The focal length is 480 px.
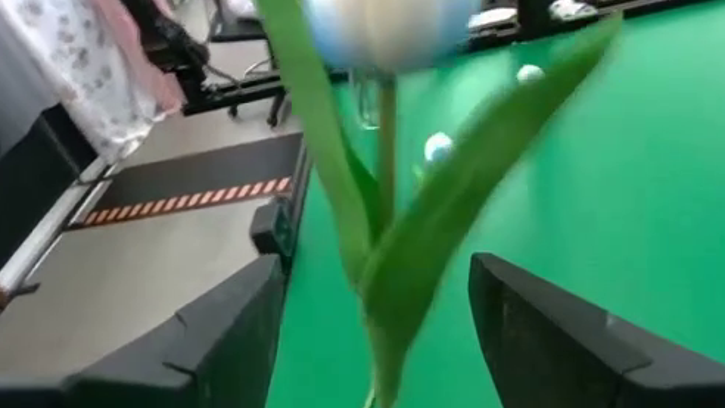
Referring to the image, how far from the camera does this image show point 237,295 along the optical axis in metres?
0.078

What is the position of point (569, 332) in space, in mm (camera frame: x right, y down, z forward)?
(32, 20, 75)

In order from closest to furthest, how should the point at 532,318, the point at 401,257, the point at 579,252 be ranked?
the point at 532,318 → the point at 401,257 → the point at 579,252

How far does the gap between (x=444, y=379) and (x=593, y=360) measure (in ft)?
1.027

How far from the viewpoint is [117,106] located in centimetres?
316.5

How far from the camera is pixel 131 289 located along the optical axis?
2031mm

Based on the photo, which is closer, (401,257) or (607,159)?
(401,257)

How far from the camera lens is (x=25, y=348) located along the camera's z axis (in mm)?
1884

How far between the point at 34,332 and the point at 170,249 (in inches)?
25.13

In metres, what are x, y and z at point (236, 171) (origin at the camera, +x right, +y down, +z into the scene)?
(-0.701, -0.181, 2.614)

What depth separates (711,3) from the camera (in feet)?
2.438

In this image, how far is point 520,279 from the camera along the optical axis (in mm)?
93

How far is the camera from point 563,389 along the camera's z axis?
7.8 cm

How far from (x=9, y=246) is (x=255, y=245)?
2.499 meters

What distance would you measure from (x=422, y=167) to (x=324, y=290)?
0.692 feet

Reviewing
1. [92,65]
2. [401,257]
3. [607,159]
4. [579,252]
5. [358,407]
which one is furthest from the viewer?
[92,65]

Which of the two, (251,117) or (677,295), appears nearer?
(677,295)

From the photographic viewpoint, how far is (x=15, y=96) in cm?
247.1

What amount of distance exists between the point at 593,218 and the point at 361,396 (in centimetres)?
26.8

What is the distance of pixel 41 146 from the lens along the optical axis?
2628 mm

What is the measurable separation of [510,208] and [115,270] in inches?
84.08

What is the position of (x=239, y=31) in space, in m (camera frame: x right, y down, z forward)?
(-0.738, -1.031, 2.791)

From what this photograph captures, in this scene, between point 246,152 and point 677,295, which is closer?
point 677,295
